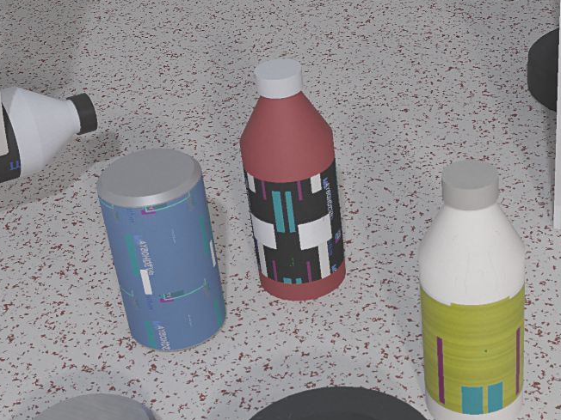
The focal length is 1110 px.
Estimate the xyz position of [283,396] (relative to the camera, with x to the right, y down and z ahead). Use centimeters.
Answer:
(0.2, 11.6, 69.0)

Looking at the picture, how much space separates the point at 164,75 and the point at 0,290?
13.67 inches

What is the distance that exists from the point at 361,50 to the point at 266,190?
408 mm

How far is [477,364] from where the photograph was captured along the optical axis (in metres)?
0.616

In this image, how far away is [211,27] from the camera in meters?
1.181

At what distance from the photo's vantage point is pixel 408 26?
113.0 cm

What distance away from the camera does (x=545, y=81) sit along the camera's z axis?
3.083 ft

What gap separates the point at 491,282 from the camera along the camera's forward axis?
0.586 meters

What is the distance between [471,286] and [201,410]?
199mm

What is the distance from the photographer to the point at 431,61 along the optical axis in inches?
41.63

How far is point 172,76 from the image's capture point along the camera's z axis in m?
1.090

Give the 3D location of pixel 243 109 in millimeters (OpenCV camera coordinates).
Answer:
(-33, -92, 1016)

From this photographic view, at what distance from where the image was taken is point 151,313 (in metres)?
0.717

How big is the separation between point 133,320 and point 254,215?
10.6 centimetres

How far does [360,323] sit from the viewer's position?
2.431 ft

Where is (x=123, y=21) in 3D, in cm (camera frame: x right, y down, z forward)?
(-17.1, -20.6, 121.9)
